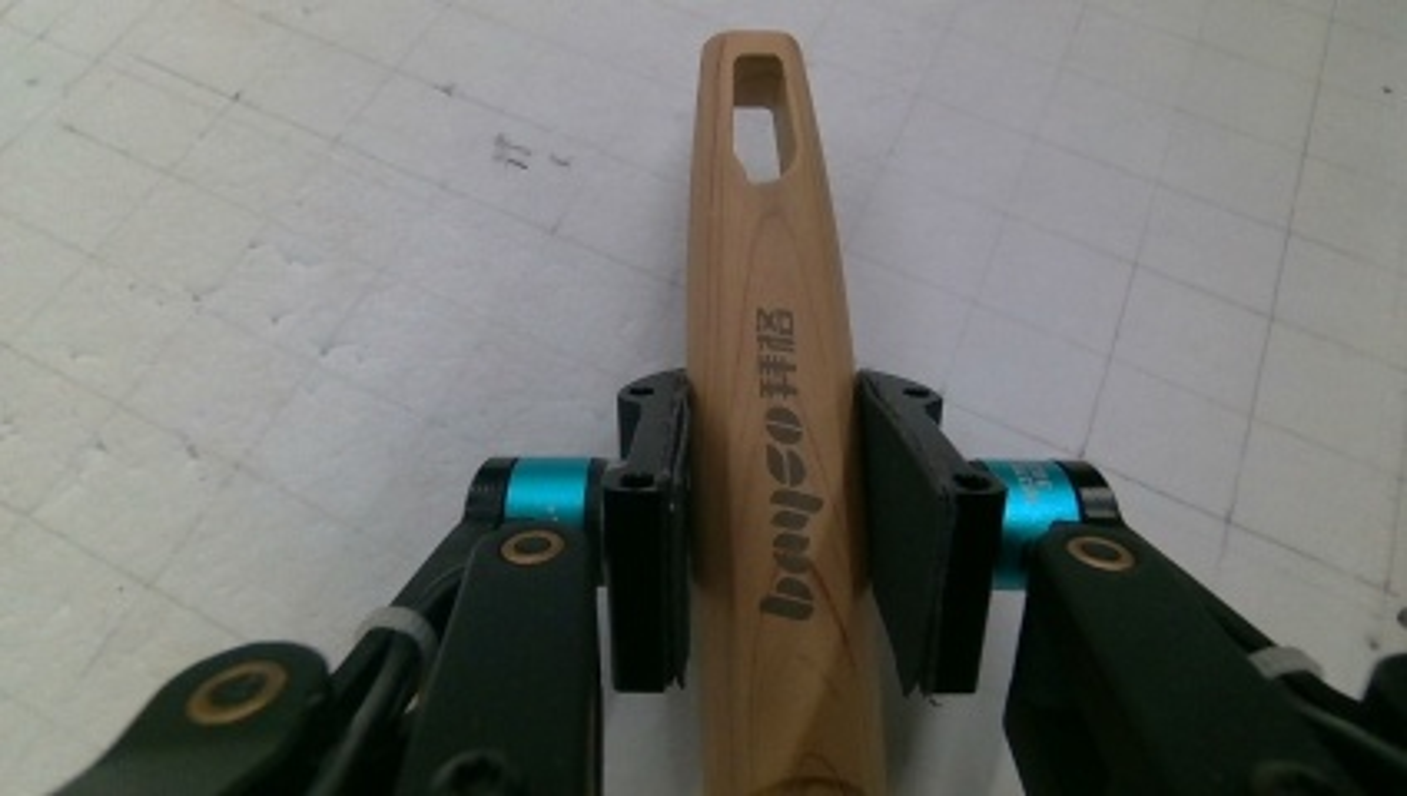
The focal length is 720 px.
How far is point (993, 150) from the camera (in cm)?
13.6
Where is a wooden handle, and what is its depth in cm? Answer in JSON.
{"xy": [788, 678], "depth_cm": 7.2}
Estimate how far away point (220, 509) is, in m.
0.109
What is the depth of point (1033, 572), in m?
0.067
